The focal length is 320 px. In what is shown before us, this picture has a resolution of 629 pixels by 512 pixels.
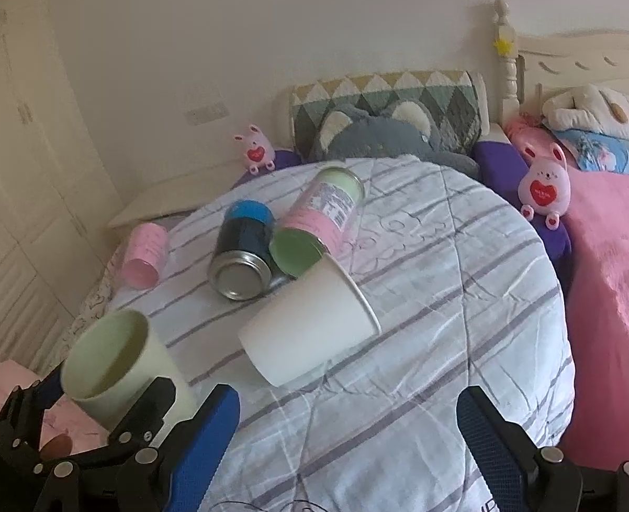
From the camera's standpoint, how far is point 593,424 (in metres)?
0.314

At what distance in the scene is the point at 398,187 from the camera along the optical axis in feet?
1.465

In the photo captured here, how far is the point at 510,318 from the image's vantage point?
22.8 centimetres

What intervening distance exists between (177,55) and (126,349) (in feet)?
5.268

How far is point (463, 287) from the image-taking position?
268 mm

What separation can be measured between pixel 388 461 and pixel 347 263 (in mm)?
209

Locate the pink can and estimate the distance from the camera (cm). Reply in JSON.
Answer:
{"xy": [320, 218], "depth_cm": 31.3}

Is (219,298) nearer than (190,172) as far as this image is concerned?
Yes

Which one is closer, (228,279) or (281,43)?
(228,279)

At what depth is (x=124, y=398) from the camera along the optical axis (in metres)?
0.149

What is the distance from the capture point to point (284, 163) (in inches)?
43.47

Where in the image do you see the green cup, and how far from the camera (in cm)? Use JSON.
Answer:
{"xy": [116, 365], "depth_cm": 20.8}

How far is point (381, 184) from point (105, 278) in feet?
5.062

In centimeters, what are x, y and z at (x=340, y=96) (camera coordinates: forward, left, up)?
(108.3, -8.0, 59.0)

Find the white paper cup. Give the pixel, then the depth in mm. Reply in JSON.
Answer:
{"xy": [311, 323], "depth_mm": 216}

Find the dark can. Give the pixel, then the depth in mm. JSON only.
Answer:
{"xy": [242, 256], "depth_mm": 305}

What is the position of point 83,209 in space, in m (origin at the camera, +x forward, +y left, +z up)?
(1.688, 1.490, 0.358)

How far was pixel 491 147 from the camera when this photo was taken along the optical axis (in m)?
0.861

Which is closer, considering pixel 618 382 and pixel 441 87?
pixel 618 382

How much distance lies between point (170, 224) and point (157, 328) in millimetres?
1033

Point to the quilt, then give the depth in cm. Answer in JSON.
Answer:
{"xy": [457, 271], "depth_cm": 28.8}

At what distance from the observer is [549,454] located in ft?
0.181
